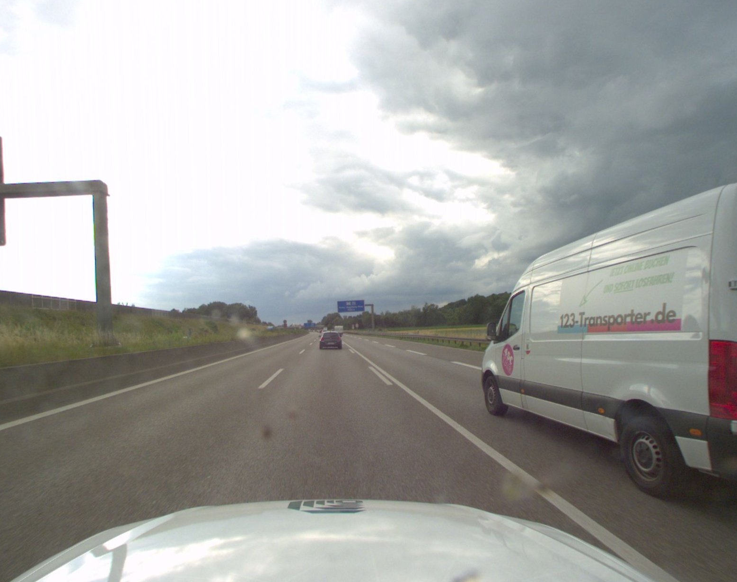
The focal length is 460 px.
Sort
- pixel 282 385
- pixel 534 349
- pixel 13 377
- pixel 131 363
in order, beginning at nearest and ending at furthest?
pixel 534 349 < pixel 13 377 < pixel 282 385 < pixel 131 363

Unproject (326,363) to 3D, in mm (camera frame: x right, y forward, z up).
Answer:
(-2061, 20674, -3298)

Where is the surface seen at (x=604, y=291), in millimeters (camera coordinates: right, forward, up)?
(2439, 5171, -26)

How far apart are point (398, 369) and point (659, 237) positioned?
43.5 feet

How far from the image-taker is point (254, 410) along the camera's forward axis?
27.7 ft

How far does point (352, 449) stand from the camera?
5.72 meters

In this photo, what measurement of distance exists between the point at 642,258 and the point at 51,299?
237 feet

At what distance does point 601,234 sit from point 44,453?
7.21 metres

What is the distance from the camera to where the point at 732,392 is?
11.5 ft

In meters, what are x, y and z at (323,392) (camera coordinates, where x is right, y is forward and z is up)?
(-1.16, 10.98, -2.47)

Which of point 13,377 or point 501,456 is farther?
point 13,377

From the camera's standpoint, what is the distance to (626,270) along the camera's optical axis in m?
4.87

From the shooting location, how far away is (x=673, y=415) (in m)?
3.97

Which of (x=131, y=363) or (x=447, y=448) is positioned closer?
(x=447, y=448)

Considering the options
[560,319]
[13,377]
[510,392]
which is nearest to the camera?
[560,319]

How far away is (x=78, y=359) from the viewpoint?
10775 millimetres

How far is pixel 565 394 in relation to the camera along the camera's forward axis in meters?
5.75

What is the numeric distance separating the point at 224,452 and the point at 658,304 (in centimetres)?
485

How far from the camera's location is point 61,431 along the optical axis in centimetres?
663

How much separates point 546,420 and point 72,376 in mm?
10377

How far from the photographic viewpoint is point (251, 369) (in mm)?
17696

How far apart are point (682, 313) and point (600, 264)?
1266 mm

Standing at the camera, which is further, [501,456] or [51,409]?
[51,409]
